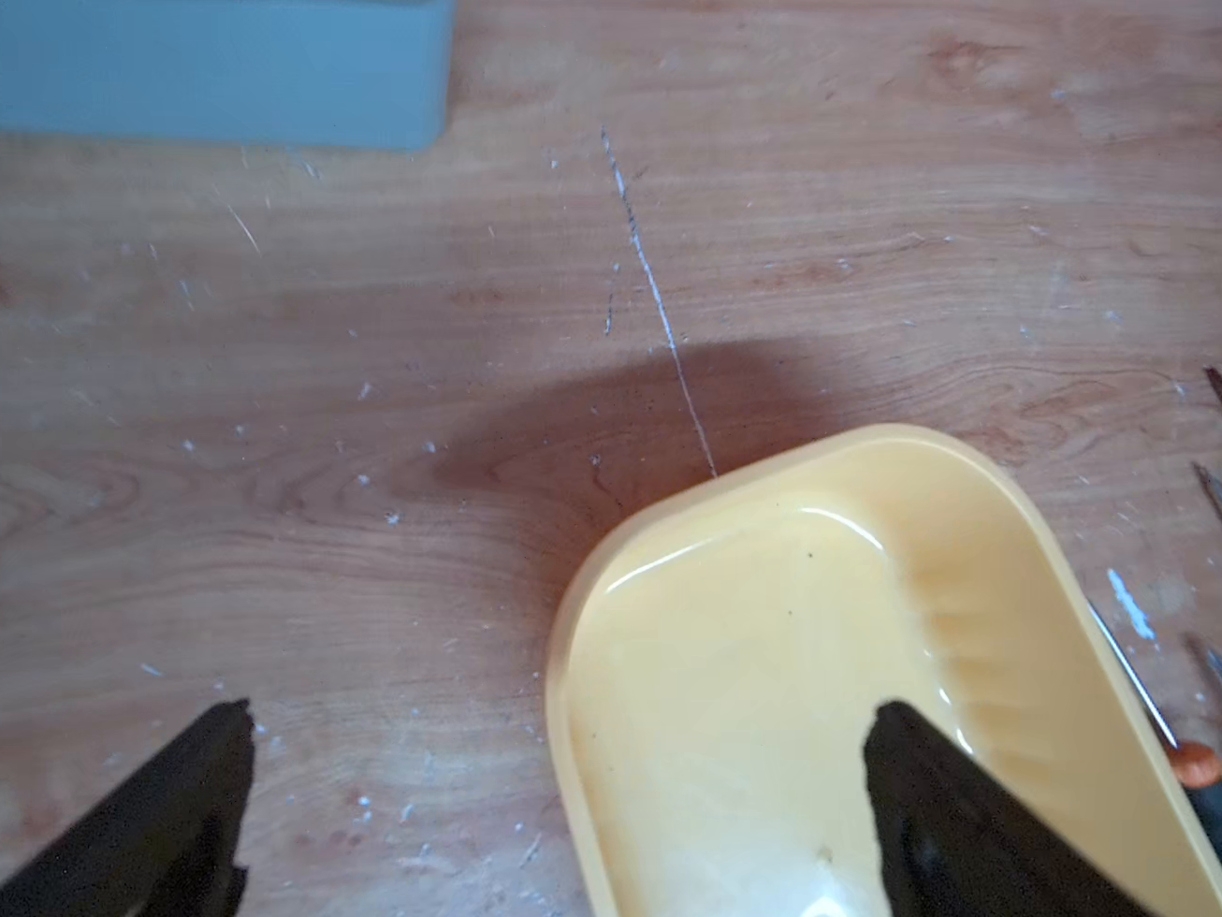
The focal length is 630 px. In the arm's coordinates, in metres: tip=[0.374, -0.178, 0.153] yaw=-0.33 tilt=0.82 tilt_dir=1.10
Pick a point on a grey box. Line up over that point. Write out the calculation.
Grey box: at (32, 25)
Going straight down, the gripper lands at: (491, 666)
Error right in the picture ≈ -0.147 m
Error up in the picture ≈ 0.174 m
Picture right, in the arm's axes = (cos(yaw), sin(yaw)) = (cos(-0.33), sin(-0.33)) = (0.946, -0.324)
Picture up, in the arm's axes = (-sin(yaw), cos(yaw)) = (0.324, 0.946)
Move = error right × picture right + error up × picture up = -0.147 × (0.946, -0.324) + 0.174 × (0.324, 0.946) = (-0.083, 0.212) m
Goal = tip + move = (0.374, -0.178) + (-0.083, 0.212) = (0.291, 0.034) m
Length of the move = √((-0.083)² + 0.212²) = 0.228 m
Lined up before the move (within 0.02 m)? 0.228 ≥ 0.02, so no
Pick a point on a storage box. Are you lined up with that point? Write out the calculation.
Storage box: at (742, 657)
Going straight down, the gripper lands at: (491, 666)
Error right in the picture ≈ 0.092 m
Error up in the picture ≈ 0.002 m
Picture right, in the arm's axes = (cos(yaw), sin(yaw)) = (cos(-0.33), sin(-0.33)) = (0.946, -0.324)
Picture up, in the arm's axes = (-sin(yaw), cos(yaw)) = (0.324, 0.946)
Move = error right × picture right + error up × picture up = 0.092 × (0.946, -0.324) + 0.002 × (0.324, 0.946) = (0.088, -0.028) m
Goal = tip + move = (0.374, -0.178) + (0.088, -0.028) = (0.462, -0.206) m
Length of the move = √(0.088² + (-0.028)²) = 0.092 m
Lined up (within 0.02 m)? 0.092 ≥ 0.02, so no
